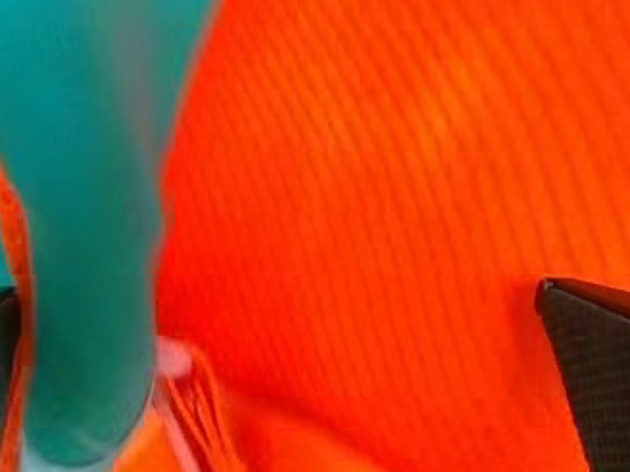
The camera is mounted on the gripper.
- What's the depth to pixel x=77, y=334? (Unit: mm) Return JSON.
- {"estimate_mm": 96}
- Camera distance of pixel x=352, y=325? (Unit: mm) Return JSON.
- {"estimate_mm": 113}
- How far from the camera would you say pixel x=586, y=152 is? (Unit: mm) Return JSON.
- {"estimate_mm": 97}
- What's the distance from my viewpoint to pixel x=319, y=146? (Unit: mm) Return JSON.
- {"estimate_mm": 107}
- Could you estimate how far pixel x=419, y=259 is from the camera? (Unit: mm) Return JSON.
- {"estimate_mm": 107}
